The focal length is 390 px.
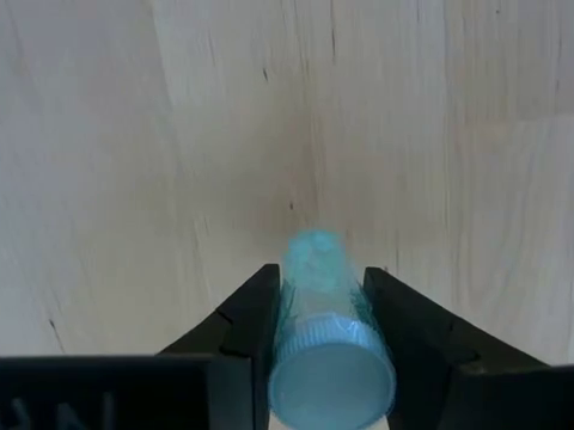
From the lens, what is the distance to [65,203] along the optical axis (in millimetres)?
143

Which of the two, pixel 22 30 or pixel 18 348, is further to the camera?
pixel 18 348

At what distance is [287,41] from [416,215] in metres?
0.075

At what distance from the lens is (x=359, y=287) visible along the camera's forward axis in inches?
3.95

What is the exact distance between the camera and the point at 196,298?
0.152 metres

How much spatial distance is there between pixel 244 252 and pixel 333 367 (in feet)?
0.264

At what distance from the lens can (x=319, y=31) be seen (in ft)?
0.409

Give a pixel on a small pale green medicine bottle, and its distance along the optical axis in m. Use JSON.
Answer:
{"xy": [323, 323], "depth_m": 0.073}

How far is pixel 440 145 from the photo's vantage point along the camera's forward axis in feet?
0.435

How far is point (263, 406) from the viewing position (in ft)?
0.219

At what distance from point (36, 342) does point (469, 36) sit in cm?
20.0

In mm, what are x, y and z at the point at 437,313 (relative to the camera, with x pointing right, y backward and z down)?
(29, -73, 19)

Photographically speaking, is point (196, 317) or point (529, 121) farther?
point (196, 317)

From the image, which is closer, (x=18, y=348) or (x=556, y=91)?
(x=556, y=91)

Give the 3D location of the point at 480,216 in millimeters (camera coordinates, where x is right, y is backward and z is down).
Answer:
(70, -139, 1)

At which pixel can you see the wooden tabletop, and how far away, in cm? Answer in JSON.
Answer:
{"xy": [85, 155], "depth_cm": 13.8}

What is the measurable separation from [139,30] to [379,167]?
0.092 m

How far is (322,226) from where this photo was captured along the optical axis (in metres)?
0.142

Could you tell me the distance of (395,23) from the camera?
0.404 ft
